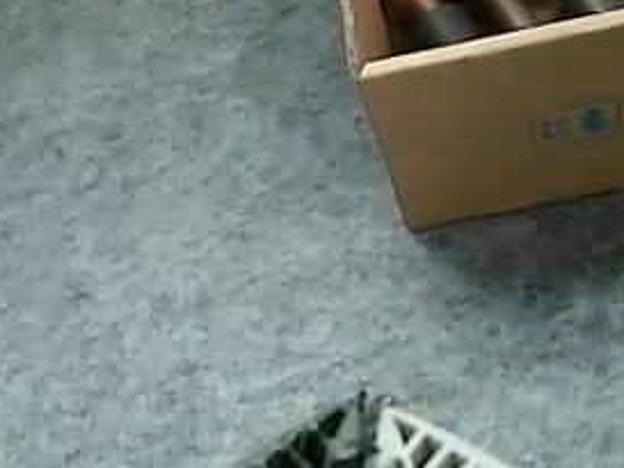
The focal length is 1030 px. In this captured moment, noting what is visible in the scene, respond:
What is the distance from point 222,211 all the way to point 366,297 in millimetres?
50

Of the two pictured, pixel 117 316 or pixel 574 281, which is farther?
pixel 117 316

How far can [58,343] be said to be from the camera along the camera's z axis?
0.253 meters

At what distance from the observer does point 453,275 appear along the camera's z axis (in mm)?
233

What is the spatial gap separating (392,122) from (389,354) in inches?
1.99

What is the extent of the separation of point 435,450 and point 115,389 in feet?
0.452

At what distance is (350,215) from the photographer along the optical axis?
0.252 m

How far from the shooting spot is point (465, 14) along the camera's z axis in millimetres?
264

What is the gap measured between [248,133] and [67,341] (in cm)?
7.2

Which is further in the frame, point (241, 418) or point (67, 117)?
point (67, 117)

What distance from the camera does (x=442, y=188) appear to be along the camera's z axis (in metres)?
0.231

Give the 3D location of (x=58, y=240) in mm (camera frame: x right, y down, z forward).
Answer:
(-65, 2, 274)

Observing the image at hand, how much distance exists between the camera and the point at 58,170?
29.2cm

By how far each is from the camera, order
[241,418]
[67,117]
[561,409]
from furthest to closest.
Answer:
[67,117] > [241,418] > [561,409]

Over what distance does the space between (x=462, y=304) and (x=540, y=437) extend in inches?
1.48

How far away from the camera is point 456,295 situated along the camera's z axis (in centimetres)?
22.9

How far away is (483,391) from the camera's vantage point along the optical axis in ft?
0.695

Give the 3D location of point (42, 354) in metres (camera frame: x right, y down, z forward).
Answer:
(-0.063, 0.029, 0.252)

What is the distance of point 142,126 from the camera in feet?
0.964

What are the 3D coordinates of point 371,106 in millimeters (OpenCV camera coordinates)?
(12, -26, 212)

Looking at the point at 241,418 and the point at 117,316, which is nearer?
the point at 241,418

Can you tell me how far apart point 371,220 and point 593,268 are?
0.056 meters

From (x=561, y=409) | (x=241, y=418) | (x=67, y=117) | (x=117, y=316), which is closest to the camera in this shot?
(x=561, y=409)
